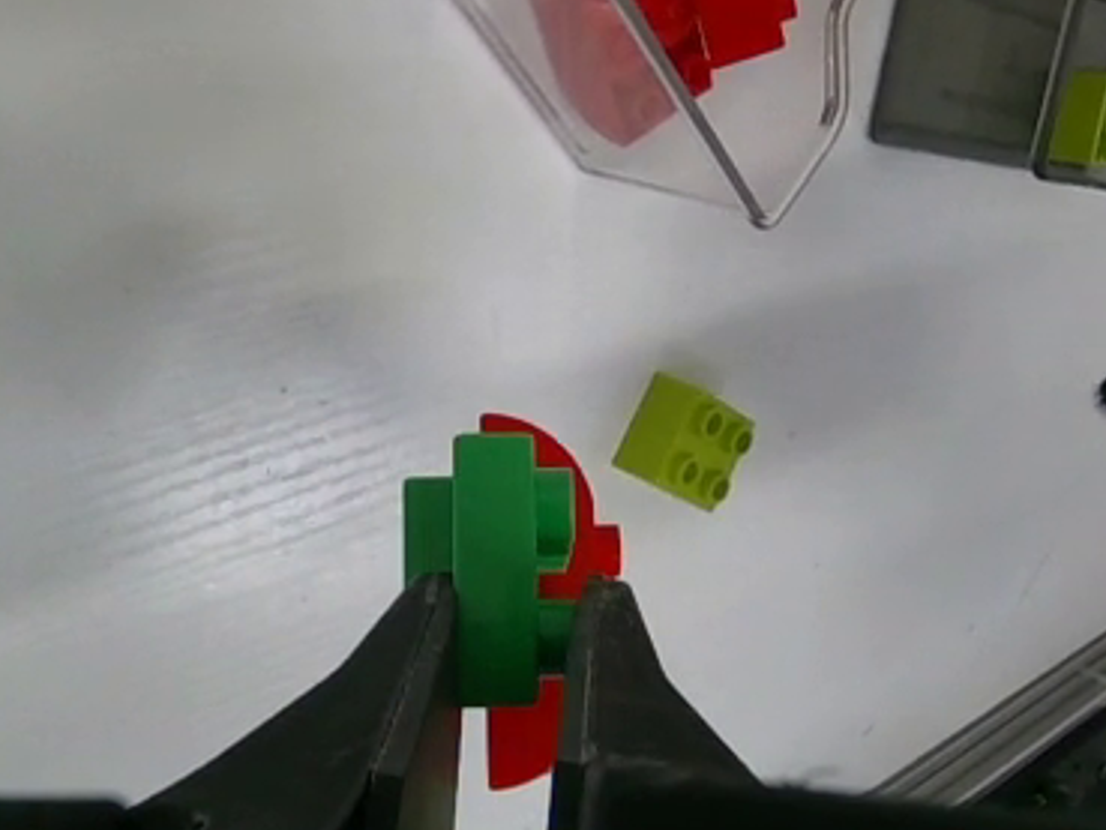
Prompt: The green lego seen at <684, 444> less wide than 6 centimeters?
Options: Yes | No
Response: Yes

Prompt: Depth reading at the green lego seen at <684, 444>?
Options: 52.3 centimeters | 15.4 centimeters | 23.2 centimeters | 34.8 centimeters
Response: 34.8 centimeters

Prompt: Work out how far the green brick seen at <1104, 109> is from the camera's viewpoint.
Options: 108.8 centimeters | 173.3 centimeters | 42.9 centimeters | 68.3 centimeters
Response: 42.9 centimeters

